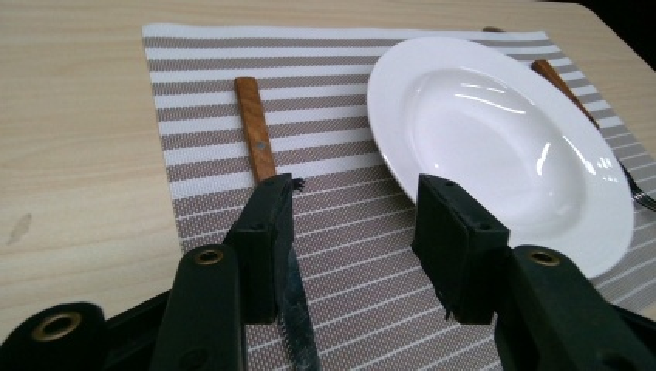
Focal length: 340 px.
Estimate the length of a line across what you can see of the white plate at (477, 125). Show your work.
True span ~ 20.5 cm
Edges: (369, 84), (632, 209)
Apparent span = sqrt((632 - 369)**2 + (209 - 84)**2) = 291 px
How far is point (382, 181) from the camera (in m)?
0.23
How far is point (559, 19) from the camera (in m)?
0.46
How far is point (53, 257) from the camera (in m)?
0.16
